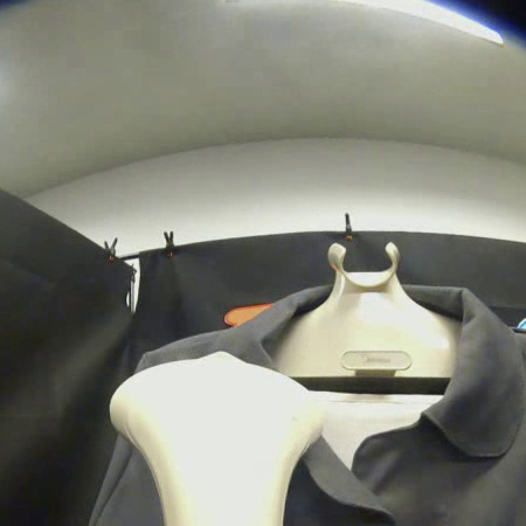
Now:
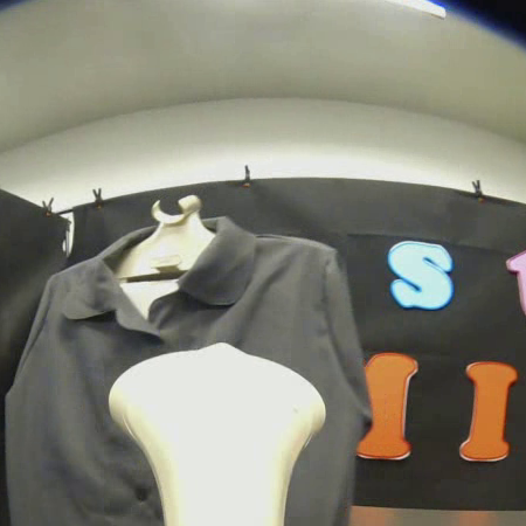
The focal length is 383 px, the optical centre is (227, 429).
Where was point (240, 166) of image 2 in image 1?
[337, 215]
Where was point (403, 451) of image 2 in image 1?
out of view
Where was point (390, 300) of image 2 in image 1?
hidden
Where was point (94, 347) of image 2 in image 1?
hidden
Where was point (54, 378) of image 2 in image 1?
hidden
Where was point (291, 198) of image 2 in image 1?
[400, 258]
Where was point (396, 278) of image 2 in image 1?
out of view
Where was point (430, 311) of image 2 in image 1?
out of view
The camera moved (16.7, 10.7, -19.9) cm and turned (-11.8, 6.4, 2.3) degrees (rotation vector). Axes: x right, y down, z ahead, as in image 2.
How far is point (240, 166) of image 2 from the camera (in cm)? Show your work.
In image 1: (337, 215)
Lens distortion: too large to triangulate
Estimated depth ≈ 118.2 cm
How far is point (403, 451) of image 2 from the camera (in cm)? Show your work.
In image 1: out of view, so can't triangulate
Estimated depth ≈ 102.5 cm
